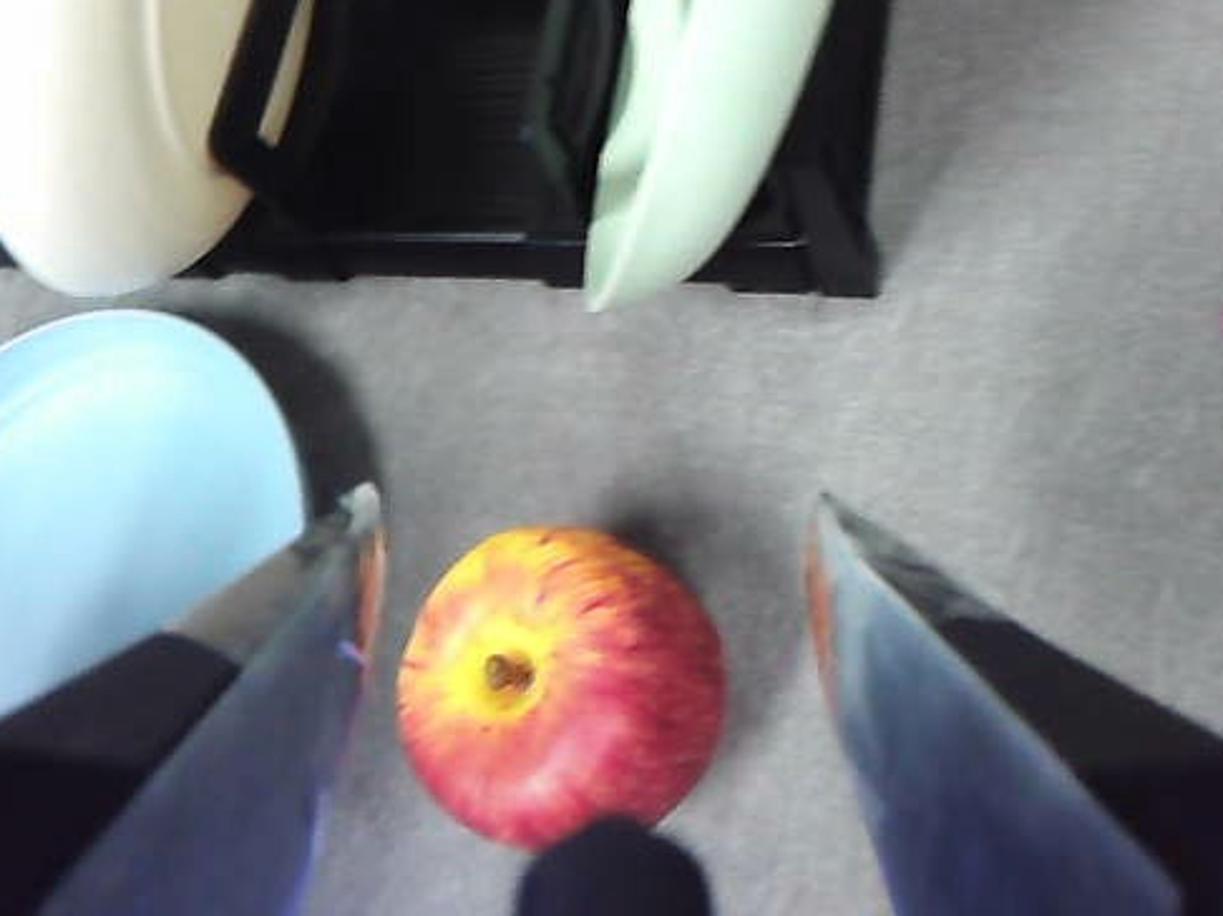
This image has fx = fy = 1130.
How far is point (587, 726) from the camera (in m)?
0.233
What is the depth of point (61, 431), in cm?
39.9
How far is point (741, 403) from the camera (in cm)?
31.5
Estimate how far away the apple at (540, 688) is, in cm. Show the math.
Physical size: about 7.4 cm
Edges: (398, 688), (725, 688)
Size in the image = 725 - 398 = 327 px
Distance = focal length * physical size / size in the image = 1130 * 7.4 / 327 = 25.6 cm
